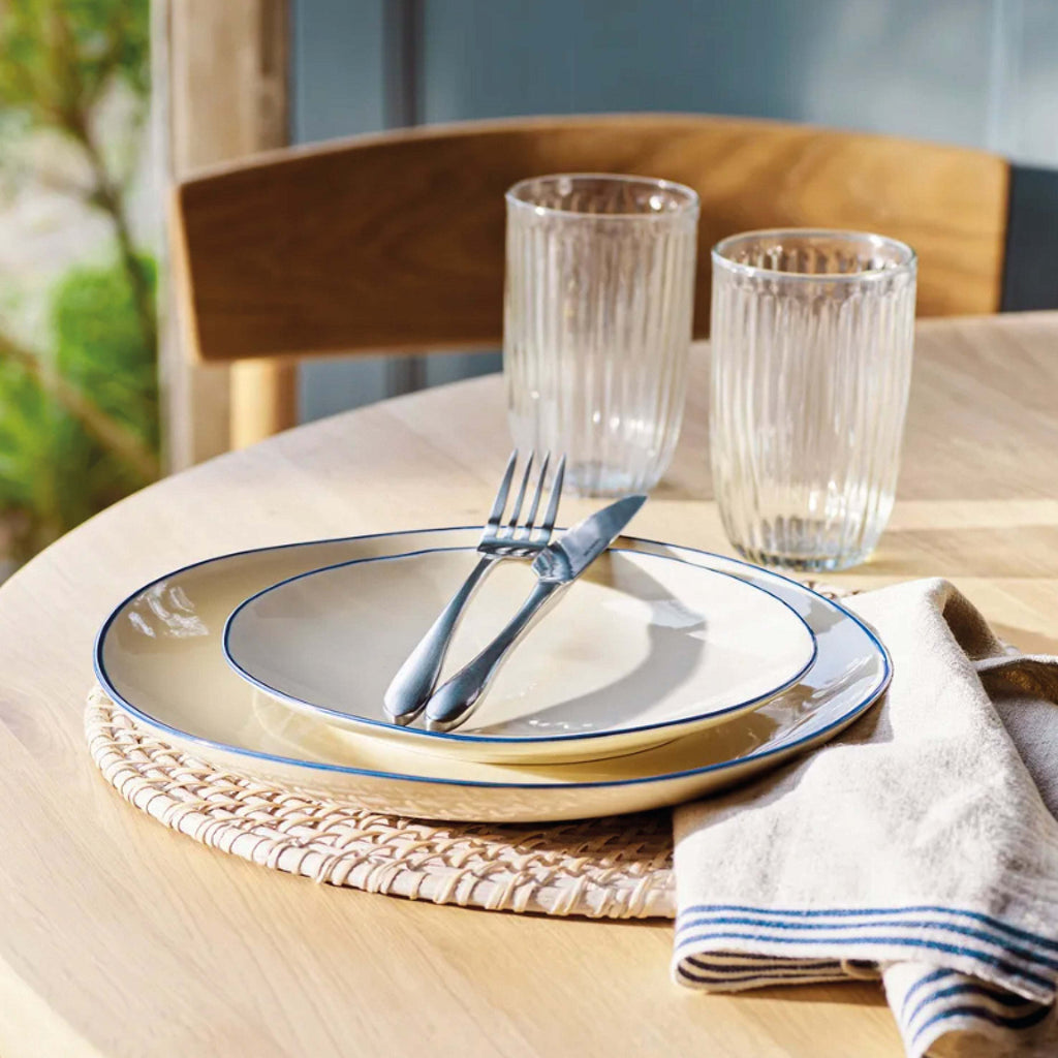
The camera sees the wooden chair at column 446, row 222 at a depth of 158.1 cm.
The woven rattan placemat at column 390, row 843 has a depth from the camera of 75.8 cm.
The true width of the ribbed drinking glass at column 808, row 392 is 7.8 cm.
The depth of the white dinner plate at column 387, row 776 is 73.3 cm.
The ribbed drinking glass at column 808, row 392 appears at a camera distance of 97.0 cm.
